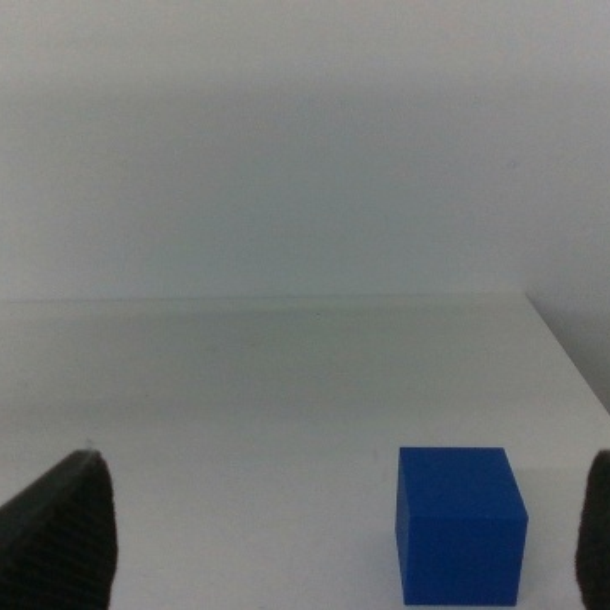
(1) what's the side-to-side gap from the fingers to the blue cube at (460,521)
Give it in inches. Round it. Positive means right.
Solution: 2
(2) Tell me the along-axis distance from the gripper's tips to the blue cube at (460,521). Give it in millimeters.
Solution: 163
